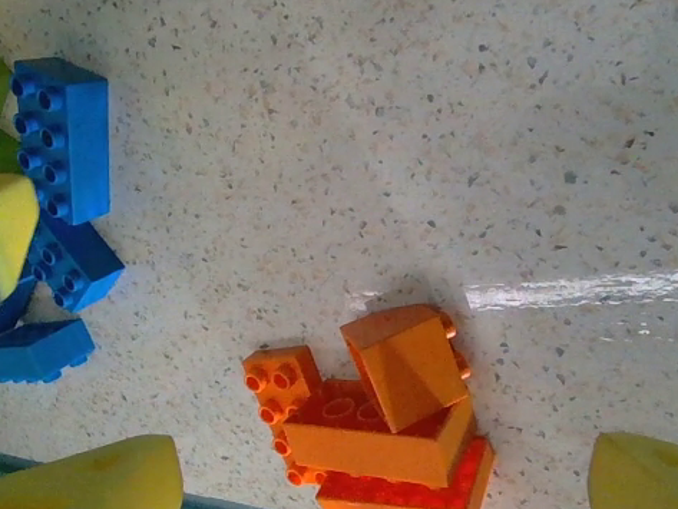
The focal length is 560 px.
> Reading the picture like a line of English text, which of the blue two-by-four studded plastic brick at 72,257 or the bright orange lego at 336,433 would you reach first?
The blue two-by-four studded plastic brick.
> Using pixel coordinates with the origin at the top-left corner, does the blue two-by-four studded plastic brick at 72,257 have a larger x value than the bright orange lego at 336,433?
No.
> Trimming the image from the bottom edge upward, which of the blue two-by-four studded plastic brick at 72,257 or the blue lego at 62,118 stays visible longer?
The blue lego.
